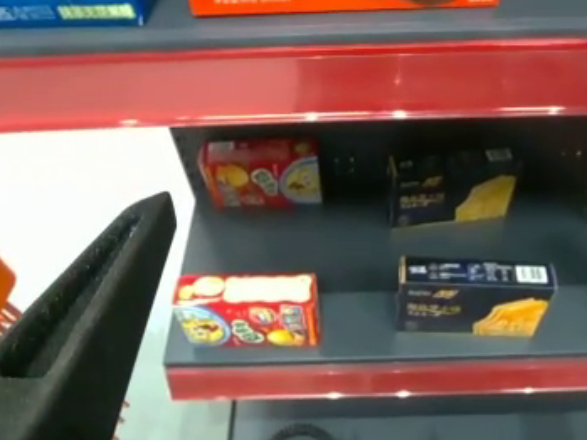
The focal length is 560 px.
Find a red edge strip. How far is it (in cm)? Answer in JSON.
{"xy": [549, 76], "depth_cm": 29.6}
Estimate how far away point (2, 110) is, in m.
0.31
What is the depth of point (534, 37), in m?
0.29
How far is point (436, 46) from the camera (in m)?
0.29
